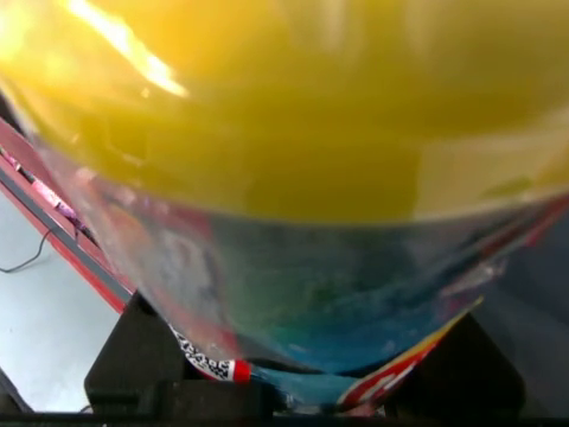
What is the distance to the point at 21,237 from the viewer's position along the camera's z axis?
4.490ft

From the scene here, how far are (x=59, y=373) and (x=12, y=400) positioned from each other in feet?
2.950

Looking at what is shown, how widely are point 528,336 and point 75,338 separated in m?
1.300

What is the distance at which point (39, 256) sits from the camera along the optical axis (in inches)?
52.90

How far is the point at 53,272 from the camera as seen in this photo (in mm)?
1317

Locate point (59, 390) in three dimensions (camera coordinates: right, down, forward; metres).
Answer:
(-0.687, 0.543, 1.129)

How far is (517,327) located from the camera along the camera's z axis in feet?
0.919

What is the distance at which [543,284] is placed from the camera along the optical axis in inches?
11.80

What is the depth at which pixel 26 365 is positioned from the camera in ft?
3.792

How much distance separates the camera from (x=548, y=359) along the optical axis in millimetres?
269

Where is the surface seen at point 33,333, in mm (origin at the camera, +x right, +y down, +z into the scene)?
(-824, 396, 1207)

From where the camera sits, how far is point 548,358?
0.269 meters

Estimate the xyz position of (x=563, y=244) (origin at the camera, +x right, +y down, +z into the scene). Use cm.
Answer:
(21.4, 2.4, 31.9)

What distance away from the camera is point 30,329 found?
1.212m
